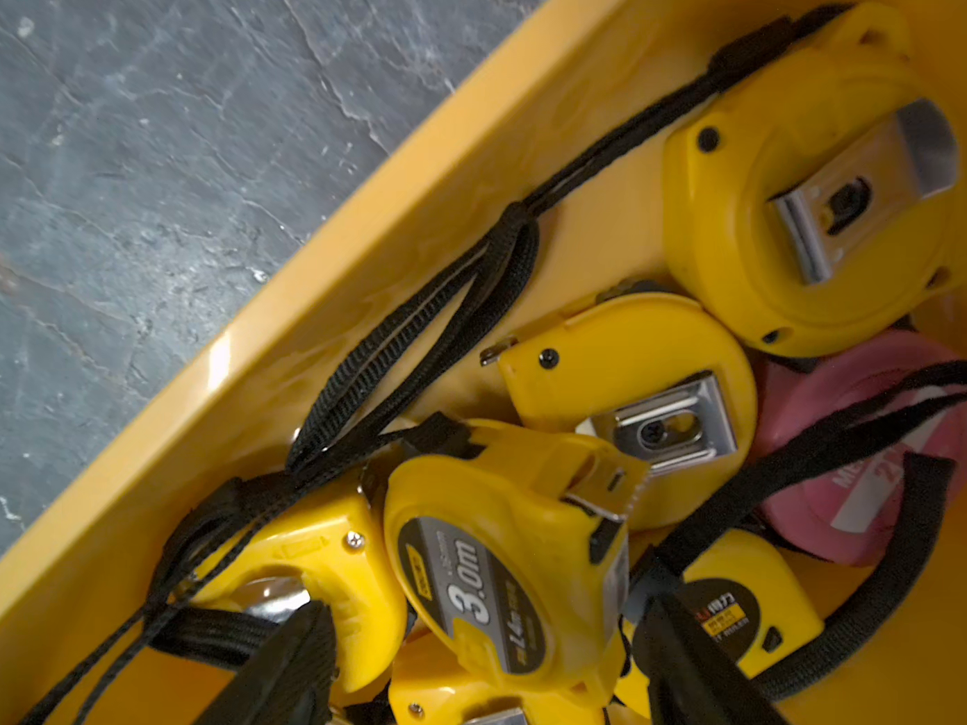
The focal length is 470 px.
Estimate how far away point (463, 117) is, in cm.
5.7
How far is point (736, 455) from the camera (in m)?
0.11
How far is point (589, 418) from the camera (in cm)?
11.0
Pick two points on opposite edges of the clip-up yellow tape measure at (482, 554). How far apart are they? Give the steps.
Real size ≈ 5.3 cm
Edges: (388, 539), (626, 577)
Size in pixels = √((626 − 388)² + (577 − 539)²) = 241 px
